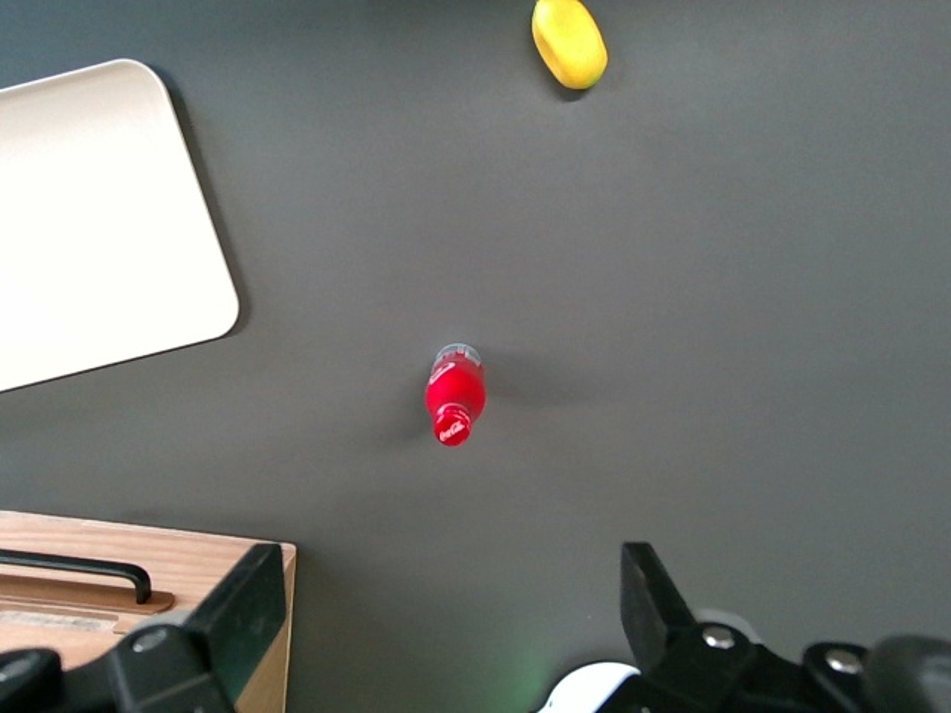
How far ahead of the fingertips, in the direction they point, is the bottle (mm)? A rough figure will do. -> about 335 mm
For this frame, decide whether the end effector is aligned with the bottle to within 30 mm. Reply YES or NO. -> YES
